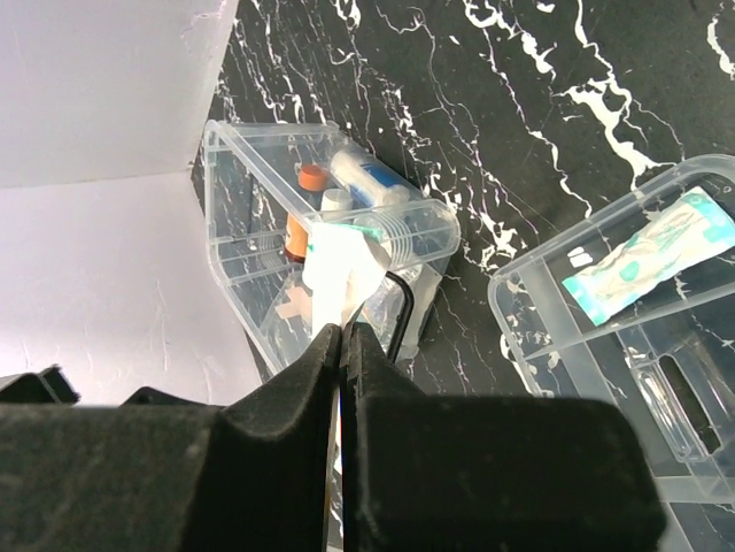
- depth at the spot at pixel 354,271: 15 cm
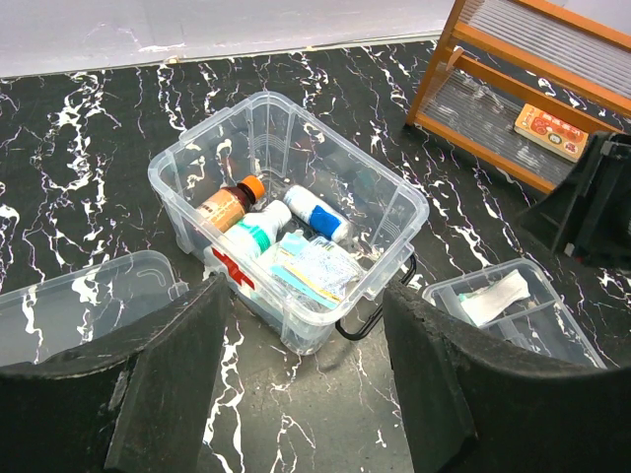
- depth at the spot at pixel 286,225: 47 cm
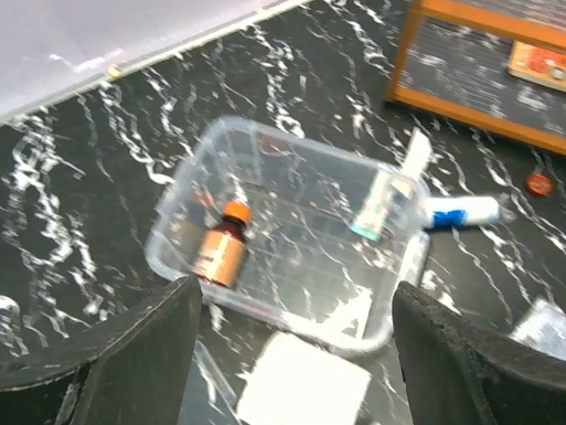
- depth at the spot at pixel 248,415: 42 cm
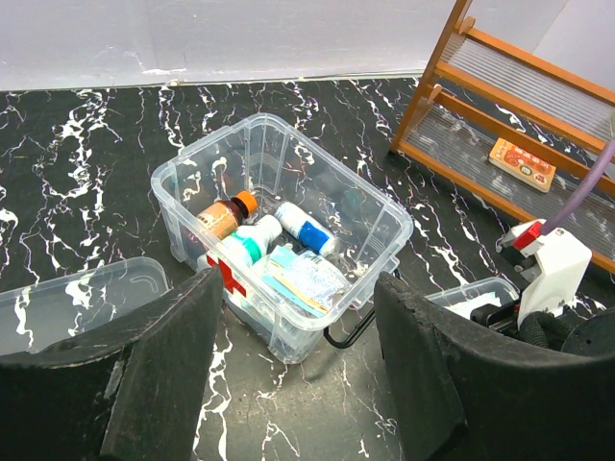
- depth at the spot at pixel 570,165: 62 cm
